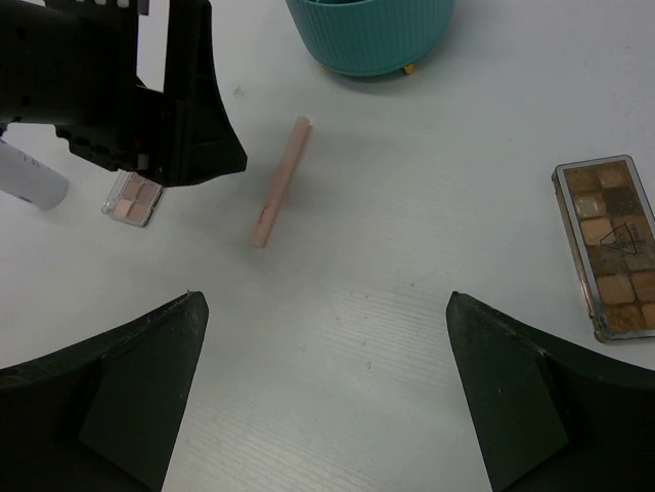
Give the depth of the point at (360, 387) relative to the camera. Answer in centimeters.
29.0 cm

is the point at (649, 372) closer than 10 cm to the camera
Yep

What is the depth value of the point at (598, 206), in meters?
0.284 m

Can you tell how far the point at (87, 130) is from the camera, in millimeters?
228 mm

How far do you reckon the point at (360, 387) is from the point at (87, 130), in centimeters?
24.1 cm

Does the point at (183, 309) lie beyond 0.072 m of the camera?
Yep

